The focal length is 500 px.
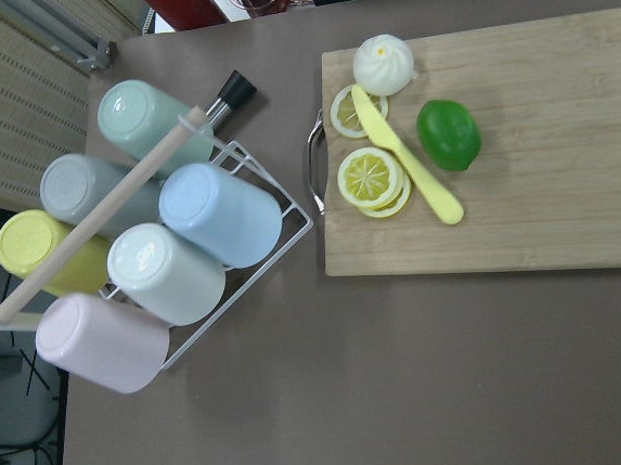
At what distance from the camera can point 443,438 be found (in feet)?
1.38

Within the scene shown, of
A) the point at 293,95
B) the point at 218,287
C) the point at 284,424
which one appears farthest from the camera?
the point at 293,95

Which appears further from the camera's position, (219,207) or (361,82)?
(361,82)

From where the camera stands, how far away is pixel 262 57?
527 millimetres

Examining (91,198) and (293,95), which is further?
(293,95)

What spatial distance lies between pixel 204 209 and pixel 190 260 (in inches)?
1.53

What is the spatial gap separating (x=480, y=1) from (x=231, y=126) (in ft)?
0.89

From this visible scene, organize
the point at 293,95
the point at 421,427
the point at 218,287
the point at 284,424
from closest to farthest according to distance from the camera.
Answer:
the point at 218,287 < the point at 421,427 < the point at 284,424 < the point at 293,95

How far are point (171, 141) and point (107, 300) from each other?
0.419 ft

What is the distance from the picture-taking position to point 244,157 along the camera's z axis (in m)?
0.51

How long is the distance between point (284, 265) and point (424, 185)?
0.15m

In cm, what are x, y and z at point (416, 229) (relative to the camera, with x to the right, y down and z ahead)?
(9.5, -0.3, 44.7)

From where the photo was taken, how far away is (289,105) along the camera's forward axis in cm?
50.9

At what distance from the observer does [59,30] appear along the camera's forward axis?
20.75 inches

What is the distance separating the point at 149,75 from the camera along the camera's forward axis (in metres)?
0.56

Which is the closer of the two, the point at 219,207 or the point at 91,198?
the point at 219,207

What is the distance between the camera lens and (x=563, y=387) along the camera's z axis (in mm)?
406

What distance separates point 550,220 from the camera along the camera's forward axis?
41.9 cm

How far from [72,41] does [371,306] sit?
1.376 feet

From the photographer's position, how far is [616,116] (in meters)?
0.42

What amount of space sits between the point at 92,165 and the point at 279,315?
0.21 meters

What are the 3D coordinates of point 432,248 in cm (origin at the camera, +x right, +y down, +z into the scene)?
(10.8, 1.4, 44.1)

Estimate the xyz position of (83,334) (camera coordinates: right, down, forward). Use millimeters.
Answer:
(-150, 67, 337)
